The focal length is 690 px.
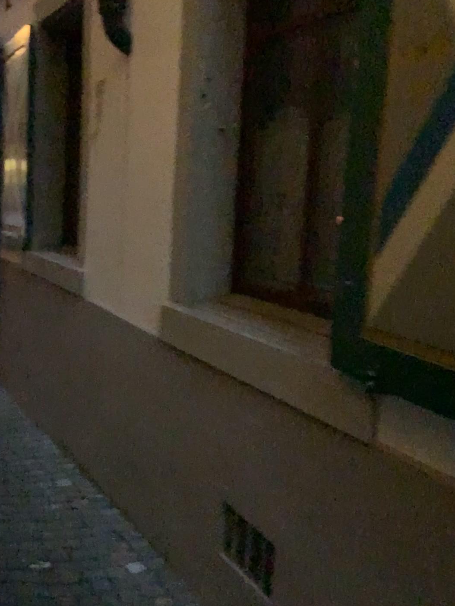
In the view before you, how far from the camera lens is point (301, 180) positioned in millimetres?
2503

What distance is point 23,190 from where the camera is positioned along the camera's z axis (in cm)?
477

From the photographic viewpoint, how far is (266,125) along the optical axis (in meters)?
2.59

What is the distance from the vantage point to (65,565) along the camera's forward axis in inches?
105

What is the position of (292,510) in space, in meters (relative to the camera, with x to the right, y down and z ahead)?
(0.19, 0.60, 2.04)

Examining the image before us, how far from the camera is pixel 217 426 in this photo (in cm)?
243

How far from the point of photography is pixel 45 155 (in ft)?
15.0

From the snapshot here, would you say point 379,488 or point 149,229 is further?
point 149,229

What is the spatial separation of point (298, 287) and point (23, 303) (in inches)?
103

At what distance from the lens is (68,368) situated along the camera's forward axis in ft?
12.7

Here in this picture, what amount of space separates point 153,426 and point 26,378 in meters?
1.94

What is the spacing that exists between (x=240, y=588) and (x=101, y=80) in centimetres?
253

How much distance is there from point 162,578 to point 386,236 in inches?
65.5

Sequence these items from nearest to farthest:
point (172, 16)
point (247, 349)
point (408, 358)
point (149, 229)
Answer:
point (408, 358)
point (247, 349)
point (172, 16)
point (149, 229)

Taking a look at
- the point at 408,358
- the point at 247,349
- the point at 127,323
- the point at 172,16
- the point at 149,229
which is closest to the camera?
the point at 408,358

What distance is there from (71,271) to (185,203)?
1652 mm

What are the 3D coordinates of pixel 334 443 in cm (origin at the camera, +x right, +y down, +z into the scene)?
(28, 37, 186)

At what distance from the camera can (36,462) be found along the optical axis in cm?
367

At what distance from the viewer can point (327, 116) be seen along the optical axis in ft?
7.98

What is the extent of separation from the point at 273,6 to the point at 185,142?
0.78 meters

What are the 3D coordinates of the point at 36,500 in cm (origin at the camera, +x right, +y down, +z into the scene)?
(-88, 91, 321)
